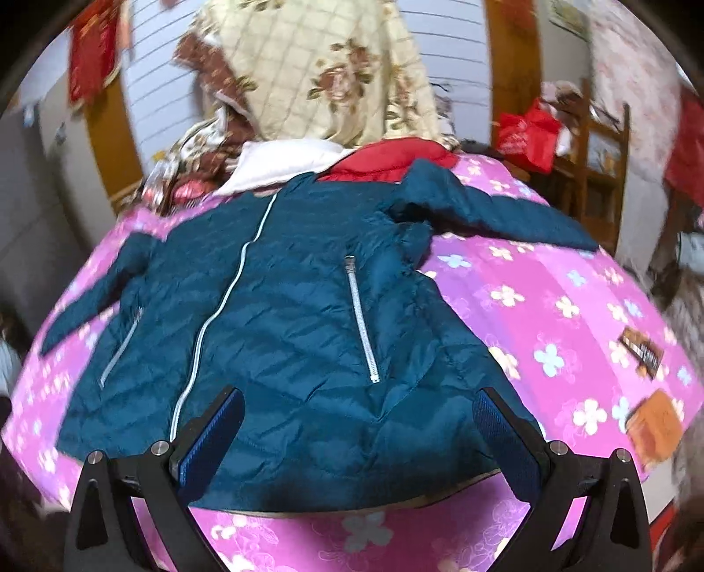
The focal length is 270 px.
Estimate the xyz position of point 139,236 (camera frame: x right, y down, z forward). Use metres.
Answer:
(-0.515, -0.180, 0.480)

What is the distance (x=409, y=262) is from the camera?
35.0cm

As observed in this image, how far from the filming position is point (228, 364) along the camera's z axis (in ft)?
0.83

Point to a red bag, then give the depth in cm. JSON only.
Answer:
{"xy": [528, 132], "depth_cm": 76.5}

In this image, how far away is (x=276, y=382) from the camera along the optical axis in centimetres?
23.8

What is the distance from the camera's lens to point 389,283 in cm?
30.6

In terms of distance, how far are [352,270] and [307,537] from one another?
290mm

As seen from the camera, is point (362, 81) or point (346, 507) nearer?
point (346, 507)

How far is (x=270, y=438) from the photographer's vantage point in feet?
0.64

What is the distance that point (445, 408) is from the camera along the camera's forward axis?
180mm

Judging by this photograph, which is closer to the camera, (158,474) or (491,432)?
(158,474)

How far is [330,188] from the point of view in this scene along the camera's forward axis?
562 millimetres

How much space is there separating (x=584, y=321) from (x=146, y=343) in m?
0.59

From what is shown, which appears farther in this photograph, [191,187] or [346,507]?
[191,187]

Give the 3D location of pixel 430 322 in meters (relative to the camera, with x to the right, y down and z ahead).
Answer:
(0.072, 0.010, 0.252)

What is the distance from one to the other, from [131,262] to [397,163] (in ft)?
2.26

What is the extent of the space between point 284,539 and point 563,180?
133.3cm

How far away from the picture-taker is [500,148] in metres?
0.97
